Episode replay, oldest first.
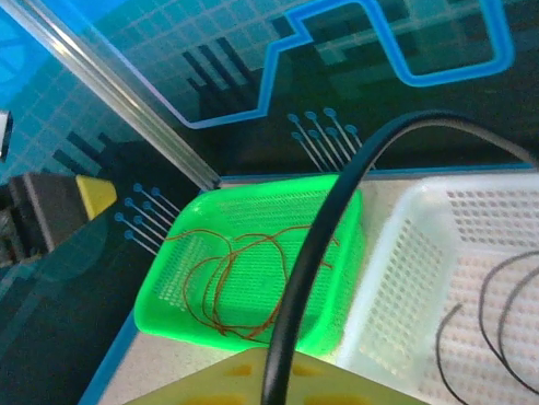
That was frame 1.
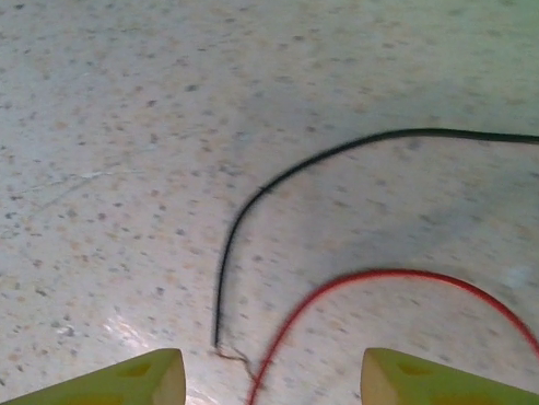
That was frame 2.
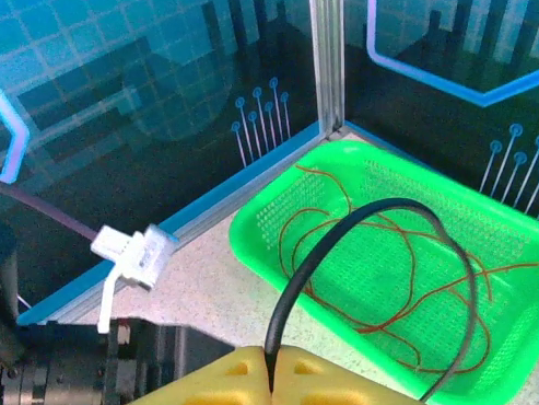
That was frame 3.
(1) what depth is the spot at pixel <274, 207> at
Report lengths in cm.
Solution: 62 centimetres
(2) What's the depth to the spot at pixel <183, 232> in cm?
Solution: 73 centimetres
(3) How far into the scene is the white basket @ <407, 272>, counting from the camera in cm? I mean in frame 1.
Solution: 48 centimetres
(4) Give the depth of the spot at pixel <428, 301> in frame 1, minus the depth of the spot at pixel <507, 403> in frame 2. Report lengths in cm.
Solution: 43 centimetres
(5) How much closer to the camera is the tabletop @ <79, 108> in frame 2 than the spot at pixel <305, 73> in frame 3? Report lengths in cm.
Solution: 59 centimetres
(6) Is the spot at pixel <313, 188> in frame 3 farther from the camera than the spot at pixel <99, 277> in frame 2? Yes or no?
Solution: Yes
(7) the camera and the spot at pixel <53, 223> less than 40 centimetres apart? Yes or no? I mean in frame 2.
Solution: Yes
